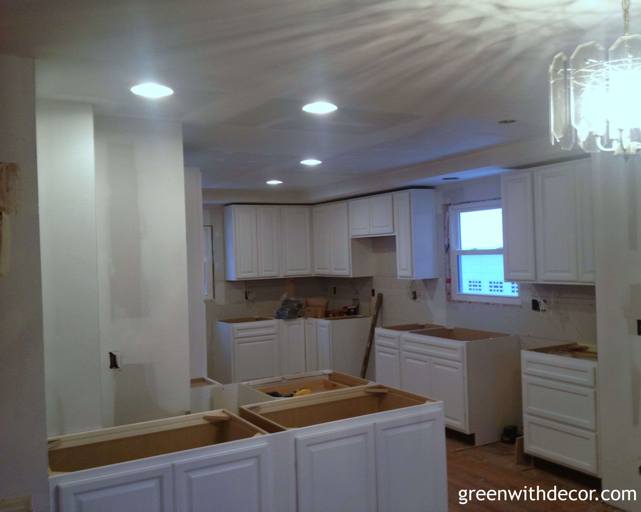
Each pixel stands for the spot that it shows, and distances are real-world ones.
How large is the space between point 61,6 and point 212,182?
4115 millimetres

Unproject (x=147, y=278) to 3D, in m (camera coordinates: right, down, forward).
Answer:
(-0.96, 0.12, 3.16)

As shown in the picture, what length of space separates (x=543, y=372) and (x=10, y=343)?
3.39 m

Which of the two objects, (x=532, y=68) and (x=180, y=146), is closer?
(x=532, y=68)

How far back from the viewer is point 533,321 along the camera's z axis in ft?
15.7

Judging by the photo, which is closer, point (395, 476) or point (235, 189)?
point (395, 476)

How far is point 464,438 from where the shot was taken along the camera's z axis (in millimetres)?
4828

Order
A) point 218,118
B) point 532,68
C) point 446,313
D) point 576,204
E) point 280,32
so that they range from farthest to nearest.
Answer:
point 446,313
point 576,204
point 218,118
point 532,68
point 280,32

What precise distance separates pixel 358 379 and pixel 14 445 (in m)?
1.94

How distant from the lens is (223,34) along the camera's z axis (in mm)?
1987

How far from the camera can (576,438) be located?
3.81 meters

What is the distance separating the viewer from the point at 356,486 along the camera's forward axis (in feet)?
8.60

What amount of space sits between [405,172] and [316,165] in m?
0.88

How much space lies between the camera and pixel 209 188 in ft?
20.6

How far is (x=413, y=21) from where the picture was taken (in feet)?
6.33

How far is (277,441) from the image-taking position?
2.46m

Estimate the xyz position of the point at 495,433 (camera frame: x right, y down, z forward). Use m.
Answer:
(1.48, 1.50, 4.79)

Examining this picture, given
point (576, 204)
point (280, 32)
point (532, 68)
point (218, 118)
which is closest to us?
point (280, 32)

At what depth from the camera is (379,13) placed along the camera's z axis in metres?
1.85

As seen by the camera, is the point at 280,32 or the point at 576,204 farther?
the point at 576,204

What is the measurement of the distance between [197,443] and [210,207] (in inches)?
179

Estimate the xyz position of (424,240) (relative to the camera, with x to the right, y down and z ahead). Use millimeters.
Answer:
(1034, -153, 5629)

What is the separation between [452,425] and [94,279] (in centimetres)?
331
